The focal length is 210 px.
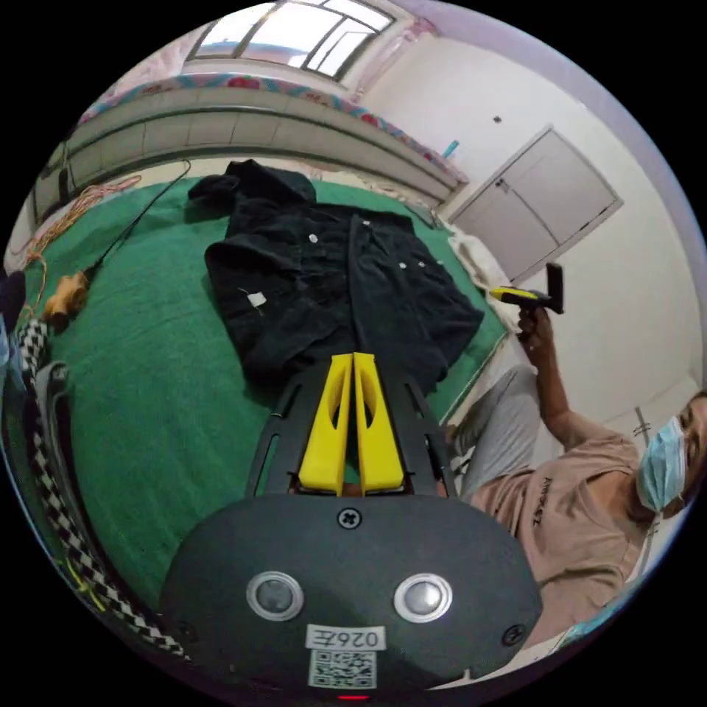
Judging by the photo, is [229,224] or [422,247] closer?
[229,224]

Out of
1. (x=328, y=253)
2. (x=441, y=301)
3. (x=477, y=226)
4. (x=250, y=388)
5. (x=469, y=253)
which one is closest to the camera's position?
(x=250, y=388)

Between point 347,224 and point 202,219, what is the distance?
304 mm

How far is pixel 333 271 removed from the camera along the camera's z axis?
12.88 inches

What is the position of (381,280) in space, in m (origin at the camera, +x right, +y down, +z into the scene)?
(0.048, -0.152, 0.374)

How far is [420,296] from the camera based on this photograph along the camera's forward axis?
440mm

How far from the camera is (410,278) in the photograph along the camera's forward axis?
44.2 cm

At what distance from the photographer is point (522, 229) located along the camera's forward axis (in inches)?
58.77

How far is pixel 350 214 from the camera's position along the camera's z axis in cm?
44.0

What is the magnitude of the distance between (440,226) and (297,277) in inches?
36.98

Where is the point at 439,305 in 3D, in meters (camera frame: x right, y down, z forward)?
(0.198, -0.131, 0.461)

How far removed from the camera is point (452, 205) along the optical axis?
188.7cm

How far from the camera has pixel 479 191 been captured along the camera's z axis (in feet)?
5.250

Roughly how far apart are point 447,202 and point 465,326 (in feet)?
8.144

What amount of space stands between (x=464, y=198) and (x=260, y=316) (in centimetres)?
273.3

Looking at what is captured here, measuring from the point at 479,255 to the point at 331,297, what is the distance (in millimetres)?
837

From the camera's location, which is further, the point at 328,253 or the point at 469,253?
the point at 469,253

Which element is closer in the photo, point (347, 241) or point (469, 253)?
point (347, 241)

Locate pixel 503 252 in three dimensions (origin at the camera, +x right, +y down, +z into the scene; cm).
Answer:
(162.6, -120.2, 176.1)

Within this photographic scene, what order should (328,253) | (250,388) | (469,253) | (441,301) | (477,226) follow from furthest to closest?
1. (477,226)
2. (469,253)
3. (441,301)
4. (328,253)
5. (250,388)

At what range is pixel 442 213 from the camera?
79.39 inches

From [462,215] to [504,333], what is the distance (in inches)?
81.62

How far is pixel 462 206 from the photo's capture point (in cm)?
182.0
